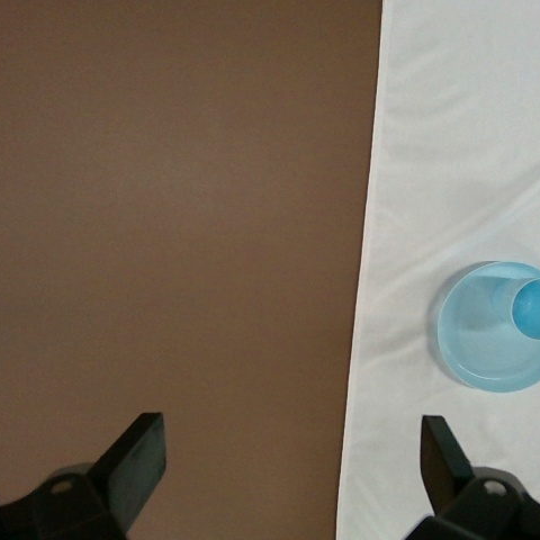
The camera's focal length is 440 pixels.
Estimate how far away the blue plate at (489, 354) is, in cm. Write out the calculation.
Physical size ≈ 18.4 cm
Opposite edges: (474, 270), (528, 386)
Size in pixels = √((528 - 474)² + (386 - 270)²) = 128 px
Depth = focal length × physical size / size in pixels = 440 × 18.4 / 128 = 63.2 cm
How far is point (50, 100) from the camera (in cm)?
57.9
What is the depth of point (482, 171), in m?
0.587
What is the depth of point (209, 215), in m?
0.596
